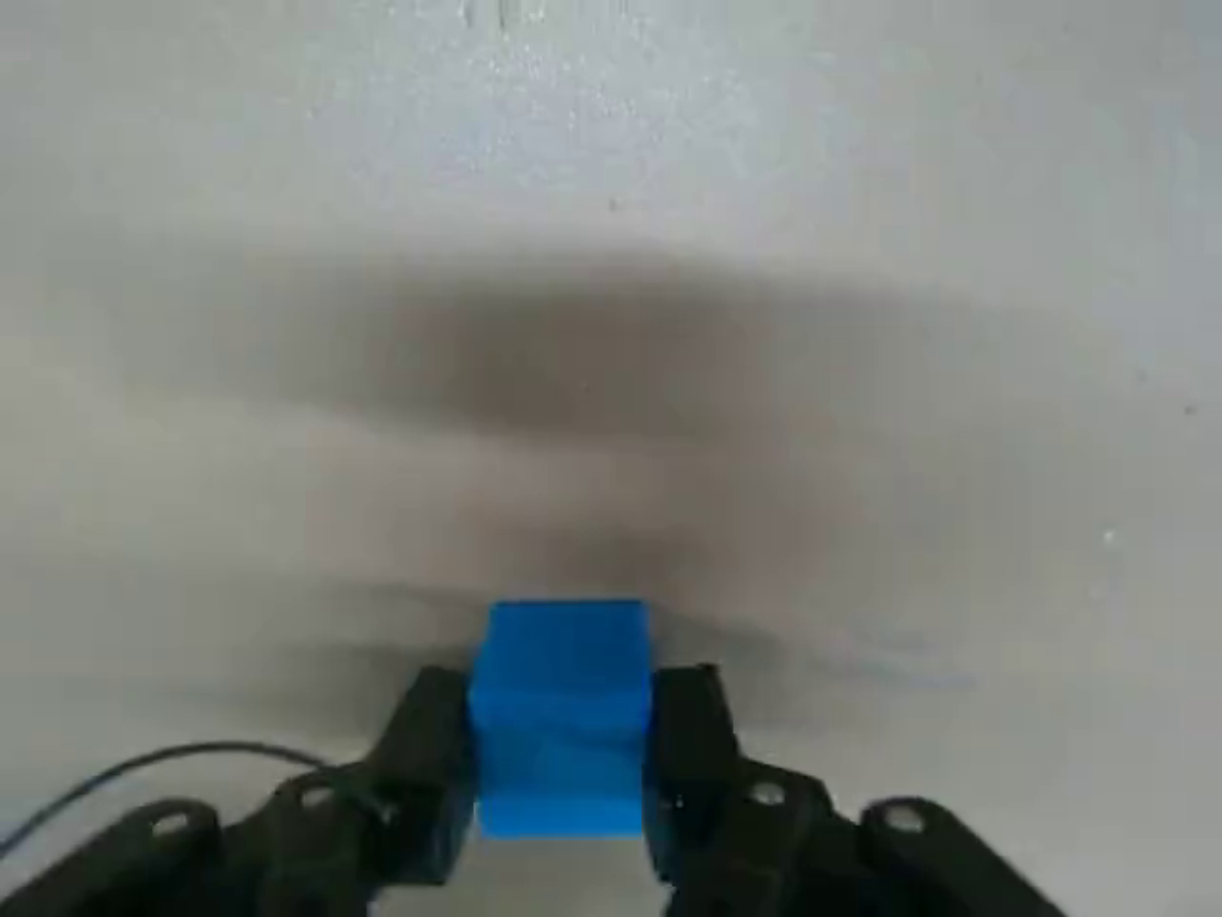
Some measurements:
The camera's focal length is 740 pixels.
- The small bright blue magnetic cube: how wide? (in cm)
- Approximately 3.0 cm
- What does the small bright blue magnetic cube measure lengthwise? (in cm)
- Approximately 4.7 cm
- What's the distance from my viewpoint to the small bright blue magnetic cube? (in cm)
- Approximately 12.6 cm
